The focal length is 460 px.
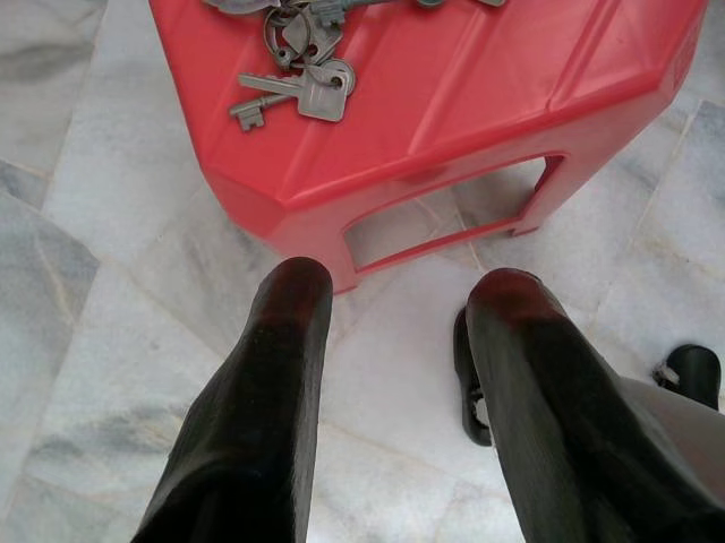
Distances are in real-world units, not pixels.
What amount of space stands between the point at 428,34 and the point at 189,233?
1.811 ft

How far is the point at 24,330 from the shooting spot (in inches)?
28.12

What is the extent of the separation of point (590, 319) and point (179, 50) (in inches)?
23.33

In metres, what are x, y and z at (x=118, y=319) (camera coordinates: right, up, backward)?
(-0.370, -0.074, -0.695)

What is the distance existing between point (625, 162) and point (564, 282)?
0.608 feet

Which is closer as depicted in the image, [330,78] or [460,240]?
[330,78]

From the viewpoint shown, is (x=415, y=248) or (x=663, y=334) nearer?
(x=415, y=248)

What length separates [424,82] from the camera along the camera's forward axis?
0.22m

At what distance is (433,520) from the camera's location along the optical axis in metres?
0.63

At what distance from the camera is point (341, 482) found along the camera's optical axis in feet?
2.13

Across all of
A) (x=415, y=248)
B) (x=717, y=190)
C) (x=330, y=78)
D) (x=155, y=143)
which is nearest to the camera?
(x=330, y=78)

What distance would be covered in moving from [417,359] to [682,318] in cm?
36.3

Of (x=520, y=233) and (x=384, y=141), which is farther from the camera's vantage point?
(x=520, y=233)

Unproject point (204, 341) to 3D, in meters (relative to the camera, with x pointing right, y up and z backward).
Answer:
(-0.232, -0.104, -0.678)

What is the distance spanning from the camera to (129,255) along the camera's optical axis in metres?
0.69

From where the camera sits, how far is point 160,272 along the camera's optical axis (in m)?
0.69

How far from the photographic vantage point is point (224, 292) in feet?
2.21

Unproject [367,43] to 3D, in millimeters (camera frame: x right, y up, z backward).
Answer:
(3, 109, -218)

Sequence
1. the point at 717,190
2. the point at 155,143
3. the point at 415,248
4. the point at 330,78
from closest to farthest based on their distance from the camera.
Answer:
1. the point at 330,78
2. the point at 415,248
3. the point at 717,190
4. the point at 155,143

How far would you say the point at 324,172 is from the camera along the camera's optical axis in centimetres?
22.2

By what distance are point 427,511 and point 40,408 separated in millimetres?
609

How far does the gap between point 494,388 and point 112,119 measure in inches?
30.88

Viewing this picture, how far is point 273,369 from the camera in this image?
0.211 feet
